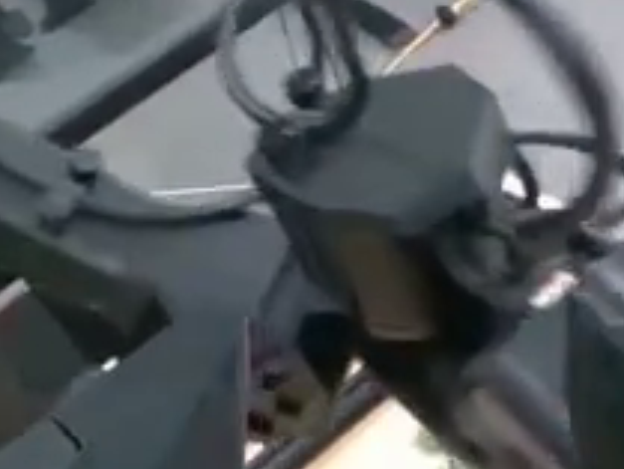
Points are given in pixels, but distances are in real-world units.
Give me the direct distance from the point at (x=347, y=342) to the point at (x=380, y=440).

31.1cm

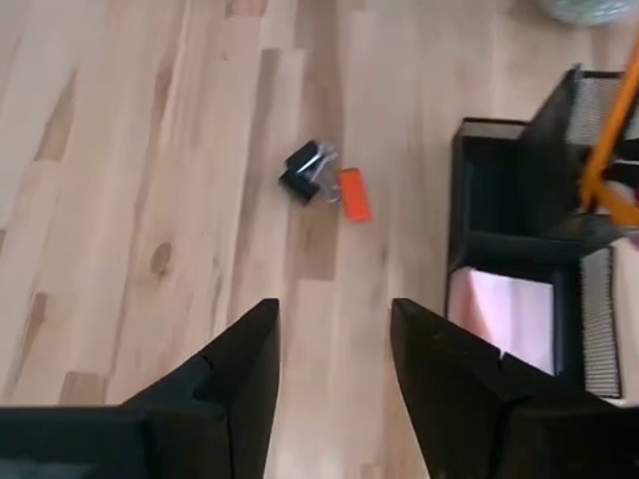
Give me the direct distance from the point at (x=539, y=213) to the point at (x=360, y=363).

17.7cm

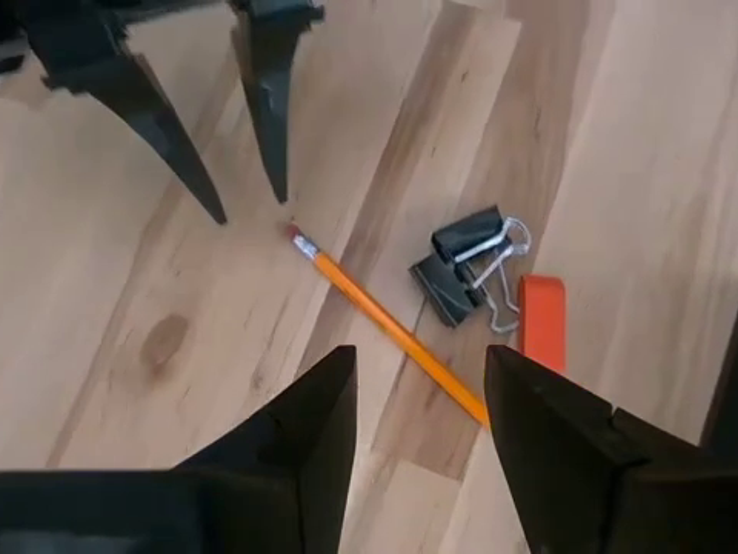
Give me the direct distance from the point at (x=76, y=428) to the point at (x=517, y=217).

23.3cm

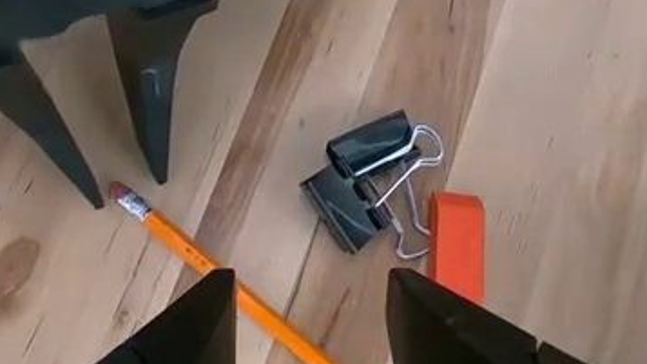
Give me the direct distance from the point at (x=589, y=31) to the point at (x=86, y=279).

23.8cm

